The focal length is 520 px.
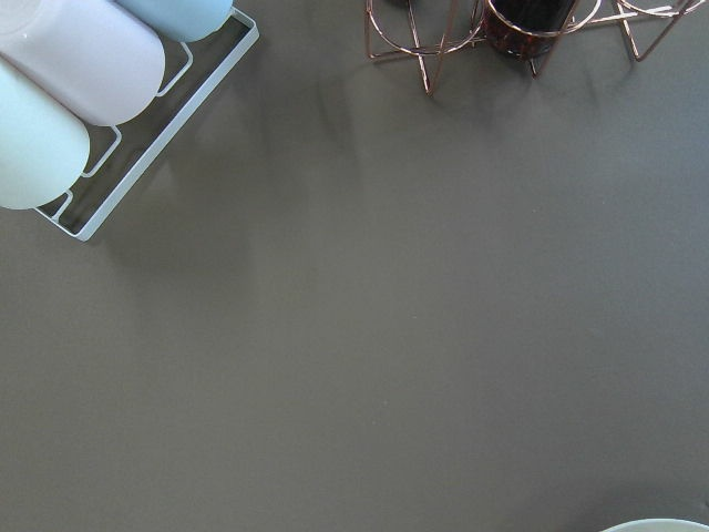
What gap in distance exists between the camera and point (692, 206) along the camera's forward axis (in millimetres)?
402

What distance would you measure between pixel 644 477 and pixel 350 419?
0.210 metres

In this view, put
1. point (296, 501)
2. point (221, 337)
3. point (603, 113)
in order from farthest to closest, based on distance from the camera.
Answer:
point (603, 113) > point (221, 337) > point (296, 501)

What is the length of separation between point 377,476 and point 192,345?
0.166 m

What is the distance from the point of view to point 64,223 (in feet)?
1.328

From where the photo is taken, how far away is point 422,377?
0.379 m

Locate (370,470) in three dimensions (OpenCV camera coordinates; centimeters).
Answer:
(1.1, 14.3, 36.6)

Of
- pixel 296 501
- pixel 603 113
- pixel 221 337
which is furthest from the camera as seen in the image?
pixel 603 113

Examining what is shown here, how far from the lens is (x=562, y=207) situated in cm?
40.4

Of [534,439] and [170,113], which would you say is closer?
[534,439]

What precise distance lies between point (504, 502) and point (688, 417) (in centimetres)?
14.7

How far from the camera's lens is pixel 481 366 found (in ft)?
1.245

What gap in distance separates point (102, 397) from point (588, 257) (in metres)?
0.380

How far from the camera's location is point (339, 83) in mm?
430

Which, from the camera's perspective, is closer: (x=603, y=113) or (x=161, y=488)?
(x=161, y=488)

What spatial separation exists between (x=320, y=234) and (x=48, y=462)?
25.9 cm

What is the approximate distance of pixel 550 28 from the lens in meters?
0.386

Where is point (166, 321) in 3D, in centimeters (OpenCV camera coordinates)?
(-14.3, 4.0, 39.1)

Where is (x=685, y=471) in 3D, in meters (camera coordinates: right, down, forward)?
(0.233, 0.143, 0.361)

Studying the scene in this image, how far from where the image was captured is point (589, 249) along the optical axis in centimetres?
39.6

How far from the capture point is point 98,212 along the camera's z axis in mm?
398

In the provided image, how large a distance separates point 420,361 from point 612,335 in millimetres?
144

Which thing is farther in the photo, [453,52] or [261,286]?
[453,52]
